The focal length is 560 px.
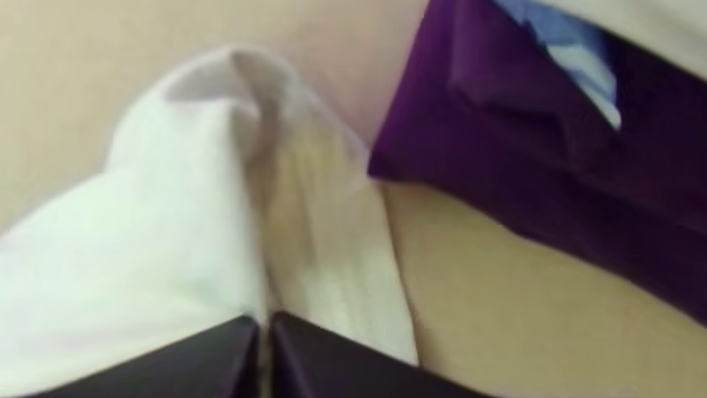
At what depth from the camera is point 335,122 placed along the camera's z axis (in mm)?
172

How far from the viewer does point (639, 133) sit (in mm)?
113

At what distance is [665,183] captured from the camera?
115 millimetres

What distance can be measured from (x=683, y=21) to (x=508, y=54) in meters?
0.054

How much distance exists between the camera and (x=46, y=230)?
0.191 meters

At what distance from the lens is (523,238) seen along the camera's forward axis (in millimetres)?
163

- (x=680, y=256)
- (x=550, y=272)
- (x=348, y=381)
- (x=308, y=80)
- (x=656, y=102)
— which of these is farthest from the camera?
(x=308, y=80)

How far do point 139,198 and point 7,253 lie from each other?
0.236ft

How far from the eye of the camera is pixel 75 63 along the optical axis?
0.208m

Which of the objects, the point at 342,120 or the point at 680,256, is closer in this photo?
the point at 680,256

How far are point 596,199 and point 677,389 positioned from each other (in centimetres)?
7.2

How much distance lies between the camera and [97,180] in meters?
0.188

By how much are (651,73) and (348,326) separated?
10.8 cm

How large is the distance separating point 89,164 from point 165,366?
156mm

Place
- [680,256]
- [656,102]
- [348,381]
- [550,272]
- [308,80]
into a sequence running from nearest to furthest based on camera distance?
[348,381] → [656,102] → [680,256] → [550,272] → [308,80]

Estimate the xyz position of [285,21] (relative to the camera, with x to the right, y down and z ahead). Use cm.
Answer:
(-2.3, -6.3, 18.9)

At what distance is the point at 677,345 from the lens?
14.8cm

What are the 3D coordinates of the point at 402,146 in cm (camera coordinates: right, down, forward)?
(1.4, -1.5, 15.5)

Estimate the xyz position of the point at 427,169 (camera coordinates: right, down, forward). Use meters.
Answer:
(0.021, -0.008, 0.153)

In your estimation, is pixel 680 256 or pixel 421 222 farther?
pixel 421 222

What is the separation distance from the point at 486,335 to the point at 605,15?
10.5 cm

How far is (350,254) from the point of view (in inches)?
6.52

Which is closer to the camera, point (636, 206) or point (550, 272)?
point (636, 206)
